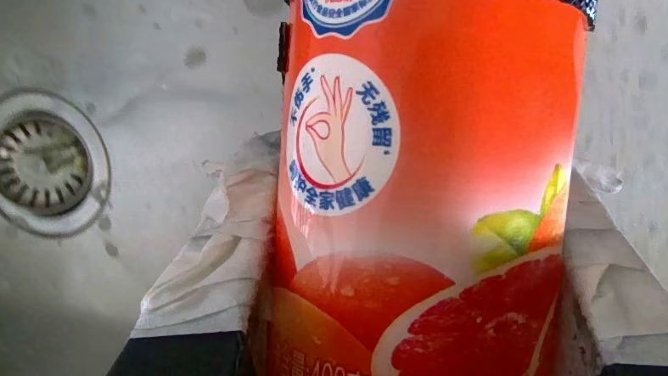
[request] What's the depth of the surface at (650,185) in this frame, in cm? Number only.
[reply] 16.4
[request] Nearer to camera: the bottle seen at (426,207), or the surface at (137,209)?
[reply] bottle seen at (426,207)
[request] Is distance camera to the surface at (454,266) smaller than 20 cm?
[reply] Yes.
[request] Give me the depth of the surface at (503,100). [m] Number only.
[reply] 0.087
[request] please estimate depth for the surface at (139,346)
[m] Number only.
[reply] 0.084
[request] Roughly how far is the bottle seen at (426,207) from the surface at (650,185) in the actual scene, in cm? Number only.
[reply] 11.1
